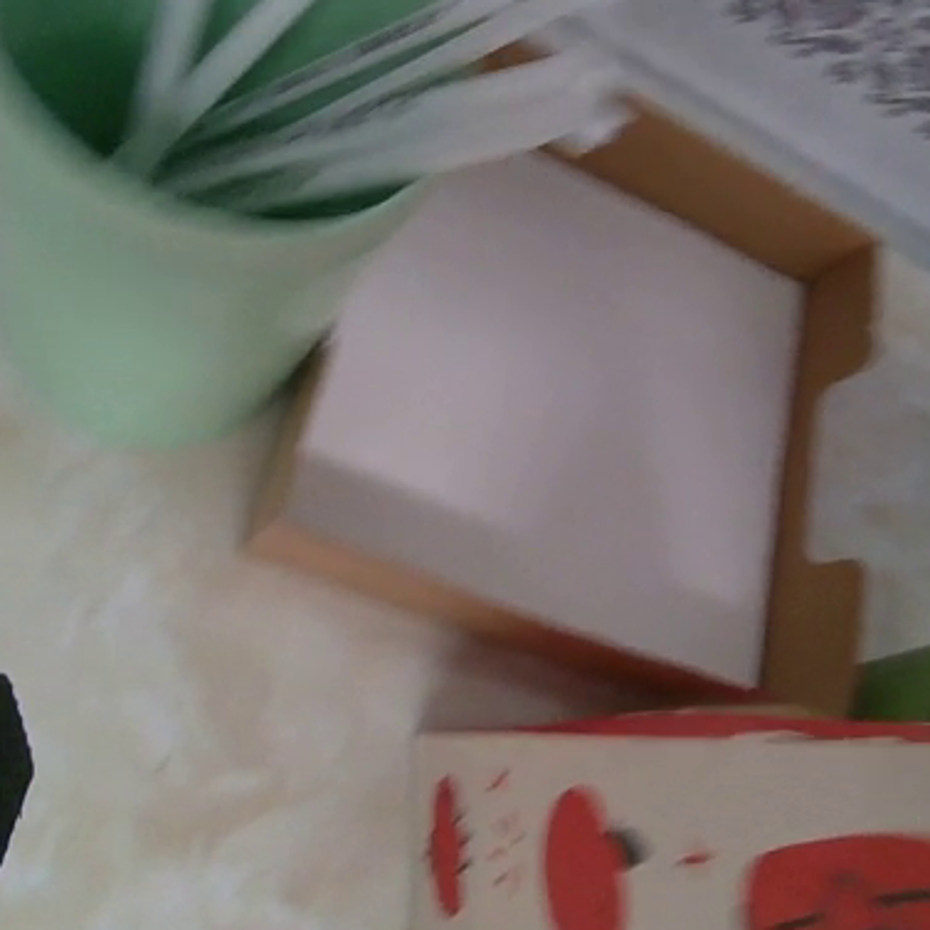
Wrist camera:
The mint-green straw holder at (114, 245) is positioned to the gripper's left.
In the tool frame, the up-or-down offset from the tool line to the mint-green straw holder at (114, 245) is 0.9 centimetres up.
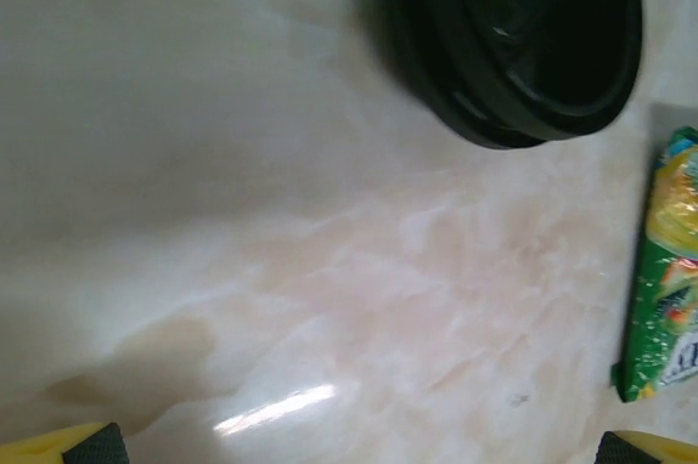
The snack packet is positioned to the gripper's right.
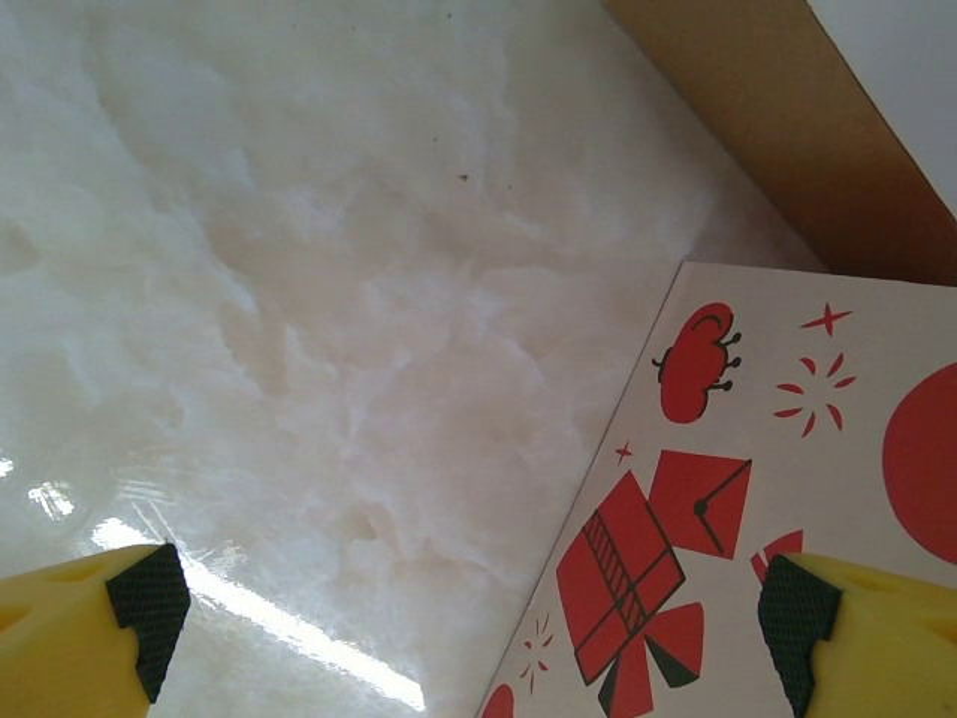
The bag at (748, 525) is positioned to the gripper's right.
